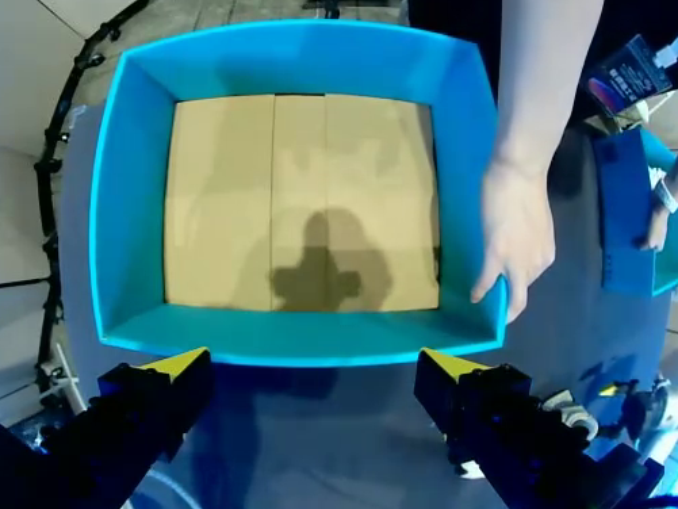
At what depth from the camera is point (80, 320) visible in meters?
0.312

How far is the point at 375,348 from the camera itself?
226mm

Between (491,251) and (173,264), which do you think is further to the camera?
(173,264)

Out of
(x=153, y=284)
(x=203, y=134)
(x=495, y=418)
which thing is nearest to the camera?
(x=495, y=418)

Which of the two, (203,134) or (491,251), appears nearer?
(491,251)

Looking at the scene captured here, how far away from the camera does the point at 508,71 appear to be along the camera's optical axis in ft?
0.573

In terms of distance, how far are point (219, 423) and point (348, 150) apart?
1.367ft

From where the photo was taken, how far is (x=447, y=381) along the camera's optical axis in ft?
0.264

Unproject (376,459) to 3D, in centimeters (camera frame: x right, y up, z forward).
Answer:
(6.6, -32.0, 36.3)

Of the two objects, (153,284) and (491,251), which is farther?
(153,284)

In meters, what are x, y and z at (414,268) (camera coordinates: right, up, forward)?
(0.094, -0.018, 0.349)

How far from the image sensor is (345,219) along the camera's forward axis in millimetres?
340

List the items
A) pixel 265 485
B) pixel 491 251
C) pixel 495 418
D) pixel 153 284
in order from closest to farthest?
pixel 495 418 → pixel 491 251 → pixel 153 284 → pixel 265 485

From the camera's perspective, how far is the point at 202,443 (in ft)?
1.108

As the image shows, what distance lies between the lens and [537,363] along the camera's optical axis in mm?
383

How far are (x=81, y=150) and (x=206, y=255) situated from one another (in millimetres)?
306

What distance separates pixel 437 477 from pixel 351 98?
24.59 inches

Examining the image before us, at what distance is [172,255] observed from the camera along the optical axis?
0.323m

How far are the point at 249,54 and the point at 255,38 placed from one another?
0.029m

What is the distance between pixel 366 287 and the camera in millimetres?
344

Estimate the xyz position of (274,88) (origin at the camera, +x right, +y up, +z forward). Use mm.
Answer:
(-79, 209, 311)

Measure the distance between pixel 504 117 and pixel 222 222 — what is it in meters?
0.322

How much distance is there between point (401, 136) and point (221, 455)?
0.538 meters
